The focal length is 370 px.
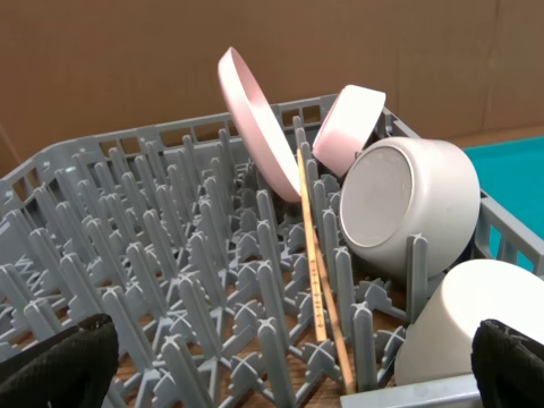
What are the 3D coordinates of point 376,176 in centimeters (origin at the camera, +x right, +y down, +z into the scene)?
(8.3, -2.2, 28.5)

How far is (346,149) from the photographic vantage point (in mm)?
420

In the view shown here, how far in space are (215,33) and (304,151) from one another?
0.742ft

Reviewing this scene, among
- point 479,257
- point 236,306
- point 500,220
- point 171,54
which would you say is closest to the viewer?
point 500,220

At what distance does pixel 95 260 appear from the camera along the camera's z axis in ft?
1.409

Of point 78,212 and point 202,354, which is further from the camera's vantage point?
point 78,212

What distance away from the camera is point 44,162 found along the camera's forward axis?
0.532 metres

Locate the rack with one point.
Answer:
[159,282]

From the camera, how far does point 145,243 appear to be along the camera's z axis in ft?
1.443

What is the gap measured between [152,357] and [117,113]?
429 millimetres

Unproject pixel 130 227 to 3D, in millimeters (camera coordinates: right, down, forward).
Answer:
(-168, 28, 451)

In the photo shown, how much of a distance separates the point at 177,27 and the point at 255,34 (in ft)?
0.362

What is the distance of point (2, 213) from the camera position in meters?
0.442

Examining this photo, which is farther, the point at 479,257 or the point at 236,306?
the point at 236,306

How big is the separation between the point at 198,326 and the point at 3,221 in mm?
307

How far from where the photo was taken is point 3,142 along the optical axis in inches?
24.49

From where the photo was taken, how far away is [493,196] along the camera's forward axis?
414 millimetres

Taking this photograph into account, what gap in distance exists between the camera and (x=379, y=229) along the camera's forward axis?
0.268 meters
